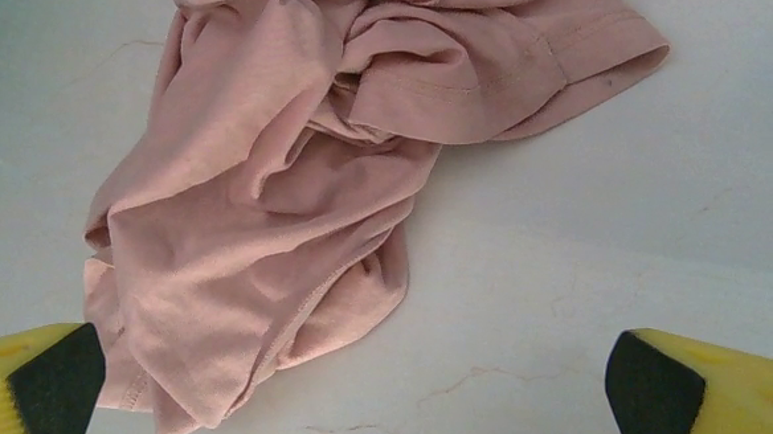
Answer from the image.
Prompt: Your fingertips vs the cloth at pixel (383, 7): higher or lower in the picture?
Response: Lower

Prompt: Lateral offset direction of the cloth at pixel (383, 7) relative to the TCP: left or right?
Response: Right

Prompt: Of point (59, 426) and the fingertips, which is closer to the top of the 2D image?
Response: The fingertips

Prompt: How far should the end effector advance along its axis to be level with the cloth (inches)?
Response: 7.2 inches

